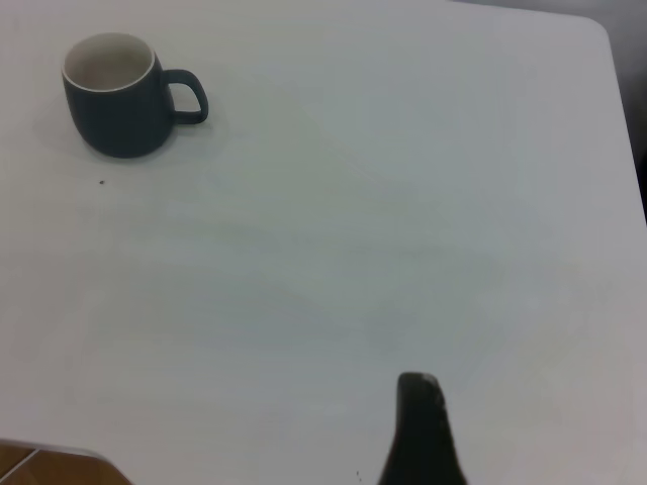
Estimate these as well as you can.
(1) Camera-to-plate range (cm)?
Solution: No plate in view, so I can't say.
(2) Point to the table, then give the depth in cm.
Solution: [403, 221], 57.9 centimeters
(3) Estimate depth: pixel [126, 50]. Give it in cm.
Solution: Depth: 55.2 centimeters.
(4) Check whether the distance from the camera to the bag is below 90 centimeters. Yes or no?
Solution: I don't see the bag anywhere in the frame.
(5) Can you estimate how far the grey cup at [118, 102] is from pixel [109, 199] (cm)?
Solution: That's roughly 9.4 centimeters.
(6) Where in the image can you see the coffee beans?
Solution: I'd need a view that shows the coffee beans, and this one doesn't.
